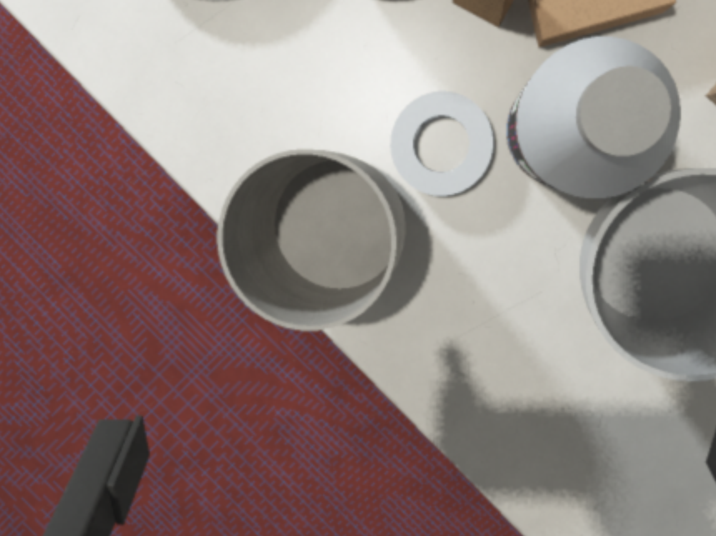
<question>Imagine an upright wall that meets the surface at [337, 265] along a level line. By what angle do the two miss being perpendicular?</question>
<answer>0 deg.</answer>
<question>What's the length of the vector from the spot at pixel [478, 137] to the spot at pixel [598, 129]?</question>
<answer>17.1 centimeters.</answer>
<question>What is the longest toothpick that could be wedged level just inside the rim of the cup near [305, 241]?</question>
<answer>8.5 centimeters.</answer>
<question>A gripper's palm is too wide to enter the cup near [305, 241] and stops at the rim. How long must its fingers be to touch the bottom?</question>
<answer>9.1 centimeters.</answer>
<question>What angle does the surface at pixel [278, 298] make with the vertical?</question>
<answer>1 deg.</answer>
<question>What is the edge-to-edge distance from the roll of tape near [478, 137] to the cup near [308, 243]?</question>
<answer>0.7 centimeters.</answer>
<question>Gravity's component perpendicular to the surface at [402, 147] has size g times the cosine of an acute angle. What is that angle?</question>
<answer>0 deg.</answer>
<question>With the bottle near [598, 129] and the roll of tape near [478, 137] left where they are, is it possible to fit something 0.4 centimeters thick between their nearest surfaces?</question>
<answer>Yes.</answer>
